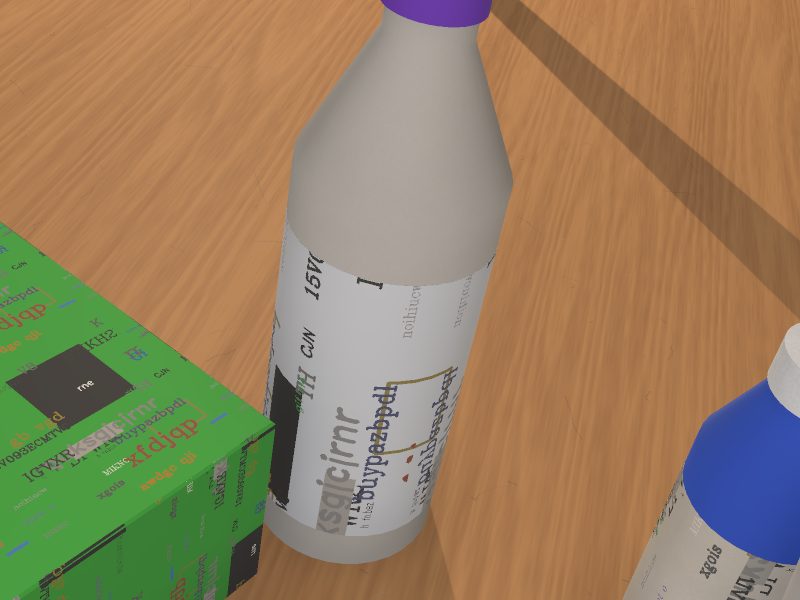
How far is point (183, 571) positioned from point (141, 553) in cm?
2.8

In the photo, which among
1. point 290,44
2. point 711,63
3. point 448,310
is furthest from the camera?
point 711,63

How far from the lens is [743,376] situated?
507mm

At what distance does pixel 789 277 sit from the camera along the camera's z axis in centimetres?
57.8

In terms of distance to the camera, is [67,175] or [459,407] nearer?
[459,407]

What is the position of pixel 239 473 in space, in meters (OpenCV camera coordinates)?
(-0.048, 0.052, 0.332)

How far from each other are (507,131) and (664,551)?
0.361 meters

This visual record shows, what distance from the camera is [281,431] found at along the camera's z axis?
366mm

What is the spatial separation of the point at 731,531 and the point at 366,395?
0.368 ft

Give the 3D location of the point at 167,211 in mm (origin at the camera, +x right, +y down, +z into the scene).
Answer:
(-112, -43, 536)

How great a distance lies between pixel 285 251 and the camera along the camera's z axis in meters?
0.335

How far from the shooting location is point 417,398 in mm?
345

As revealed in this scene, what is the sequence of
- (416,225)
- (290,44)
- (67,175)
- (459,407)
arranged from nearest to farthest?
(416,225) < (459,407) < (67,175) < (290,44)

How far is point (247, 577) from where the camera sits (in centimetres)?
37.4

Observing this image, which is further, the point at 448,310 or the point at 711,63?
the point at 711,63

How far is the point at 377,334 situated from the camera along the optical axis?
0.324 m

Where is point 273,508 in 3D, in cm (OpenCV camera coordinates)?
(-4.4, 7.3, 38.8)

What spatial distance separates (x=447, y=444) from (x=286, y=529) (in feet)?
0.274

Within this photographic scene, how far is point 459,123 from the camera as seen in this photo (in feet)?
0.978

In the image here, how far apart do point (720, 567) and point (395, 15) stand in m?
0.179

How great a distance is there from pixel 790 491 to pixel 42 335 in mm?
226

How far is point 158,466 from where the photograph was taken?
314 millimetres

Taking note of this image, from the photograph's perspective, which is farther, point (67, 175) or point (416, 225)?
point (67, 175)
